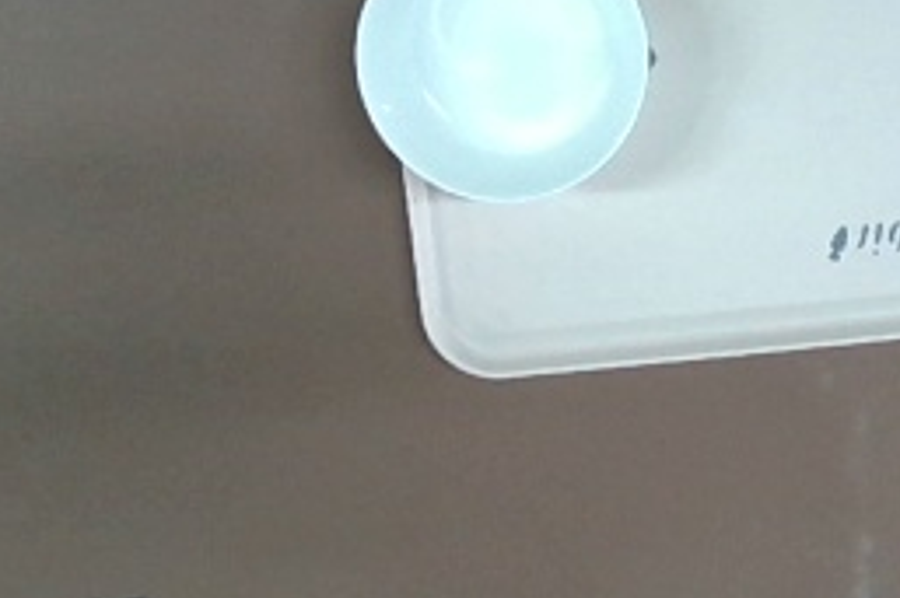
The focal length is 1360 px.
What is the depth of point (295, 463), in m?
0.633
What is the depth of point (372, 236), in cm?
61.8
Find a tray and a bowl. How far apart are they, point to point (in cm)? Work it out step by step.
Tray: pixel (849, 131), depth ≈ 61.8 cm
Bowl: pixel (502, 54), depth ≈ 58.9 cm
Difference in the image plane ≈ 15.8 cm
Depth difference = 61.8 - 58.9 = 2.9 cm
Straight-line distance = sqrt(difference in the image plane^2 + depth difference^2) = sqrt(15.8^2 + 2.9^2) = 16.1 cm
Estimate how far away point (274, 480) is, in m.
0.634
